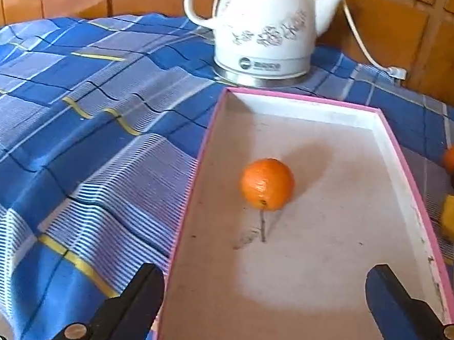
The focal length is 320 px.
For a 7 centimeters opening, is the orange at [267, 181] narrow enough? yes
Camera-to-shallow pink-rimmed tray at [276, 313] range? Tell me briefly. Its depth is about 19.5 centimeters.
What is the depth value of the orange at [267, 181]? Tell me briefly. It's 23.5 centimeters away.
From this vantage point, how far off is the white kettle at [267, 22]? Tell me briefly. About 37.3 centimeters from the camera.
